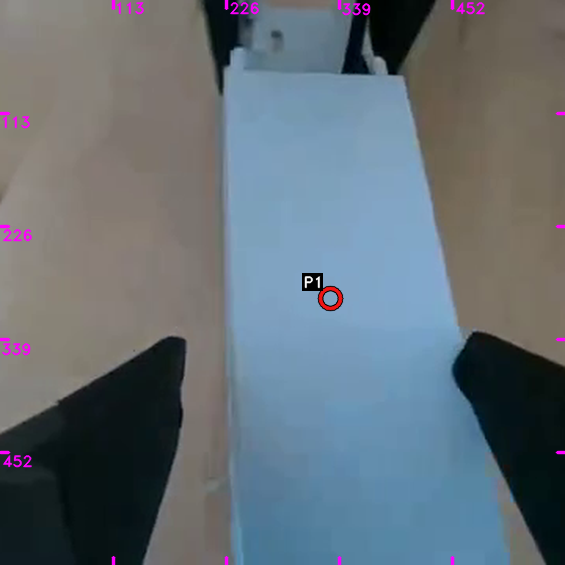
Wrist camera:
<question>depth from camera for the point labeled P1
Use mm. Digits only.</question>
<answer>110</answer>
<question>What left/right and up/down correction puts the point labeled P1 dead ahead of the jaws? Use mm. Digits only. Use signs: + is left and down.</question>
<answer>(+0, -14)</answer>
